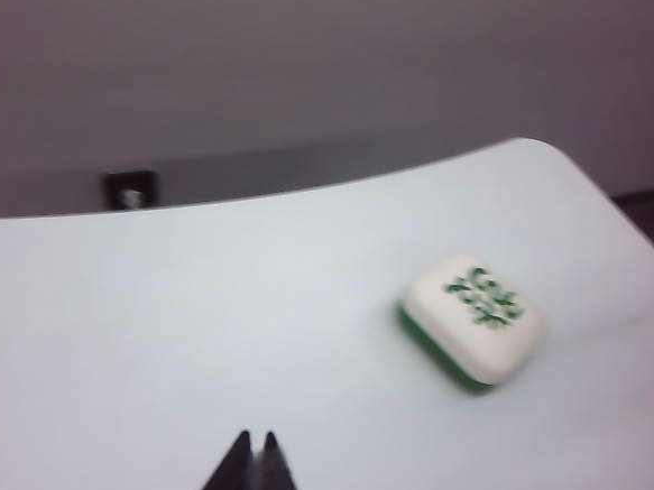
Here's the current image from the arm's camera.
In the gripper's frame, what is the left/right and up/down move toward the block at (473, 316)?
5.5 inches to the right; 6.4 inches down.

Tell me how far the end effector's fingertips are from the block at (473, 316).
Around 13.2 inches.

